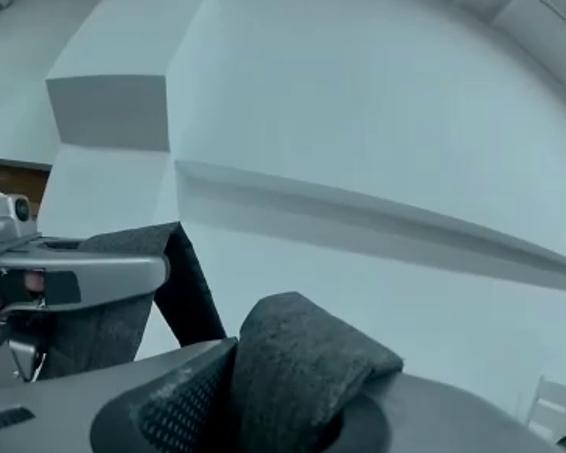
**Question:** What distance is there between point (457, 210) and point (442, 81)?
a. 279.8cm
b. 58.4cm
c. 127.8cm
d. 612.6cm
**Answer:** b

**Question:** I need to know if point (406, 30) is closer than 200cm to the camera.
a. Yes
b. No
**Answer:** a

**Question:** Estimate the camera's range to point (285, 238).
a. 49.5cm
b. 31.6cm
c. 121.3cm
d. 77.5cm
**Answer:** d

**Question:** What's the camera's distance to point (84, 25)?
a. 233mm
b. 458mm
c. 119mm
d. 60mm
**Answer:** b

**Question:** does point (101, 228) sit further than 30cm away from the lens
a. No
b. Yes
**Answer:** b

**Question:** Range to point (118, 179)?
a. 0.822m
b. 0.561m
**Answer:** b

